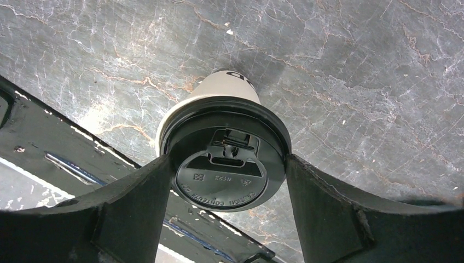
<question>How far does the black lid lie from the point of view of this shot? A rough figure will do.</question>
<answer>The camera is 0.15 meters from the black lid.</answer>
